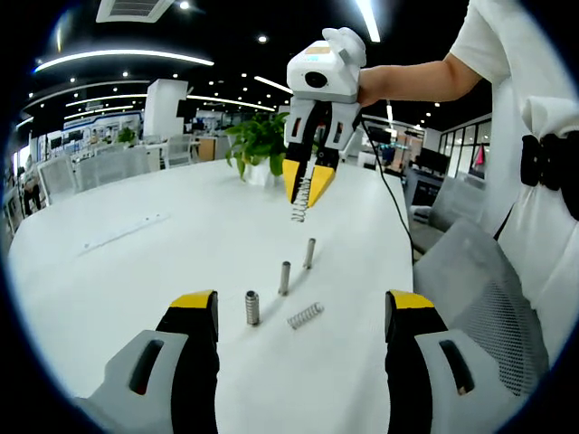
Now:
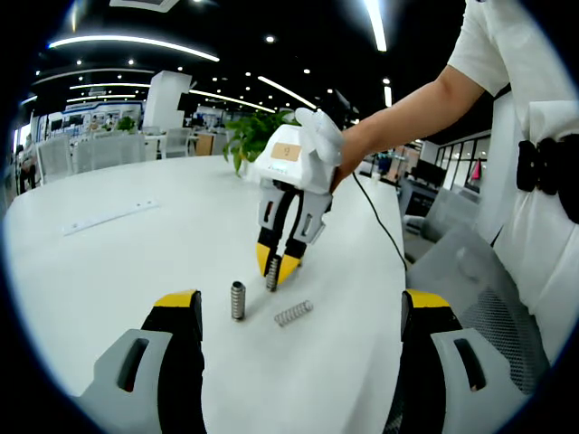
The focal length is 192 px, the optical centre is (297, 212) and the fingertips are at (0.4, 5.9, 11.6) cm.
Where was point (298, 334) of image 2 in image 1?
[309, 336]
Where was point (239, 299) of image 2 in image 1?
[253, 307]
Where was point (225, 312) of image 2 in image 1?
[240, 318]
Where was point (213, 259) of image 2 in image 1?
[224, 268]
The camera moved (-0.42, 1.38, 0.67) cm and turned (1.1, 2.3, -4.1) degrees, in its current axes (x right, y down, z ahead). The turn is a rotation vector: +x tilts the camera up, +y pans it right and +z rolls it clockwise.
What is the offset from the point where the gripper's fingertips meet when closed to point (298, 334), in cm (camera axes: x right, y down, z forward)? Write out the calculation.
Same point in image 1: (309, 336)
Lens distortion: too large to triangulate
Estimated depth ≈ 19.6 cm
Right of the camera ≈ 0.1 cm
Down from the camera ≈ 14.6 cm
From the fingertips = (right, down, depth) - fingertips = (0.1, 14.6, 19.6) - (0.4, 5.9, 11.6) = (-0.3, 8.7, 8.0) cm
Between the fingers? no
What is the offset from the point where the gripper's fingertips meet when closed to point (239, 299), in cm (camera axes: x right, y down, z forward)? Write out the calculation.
Same point in image 1: (253, 307)
Lens distortion: too large to triangulate
Estimated depth ≈ 17.9 cm
Right of the camera ≈ -6.1 cm
Down from the camera ≈ 9.1 cm
From the fingertips = (right, down, depth) - fingertips = (-6.1, 9.1, 17.9) - (0.4, 5.9, 11.6) = (-6.5, 3.2, 6.3) cm
Between the fingers? no
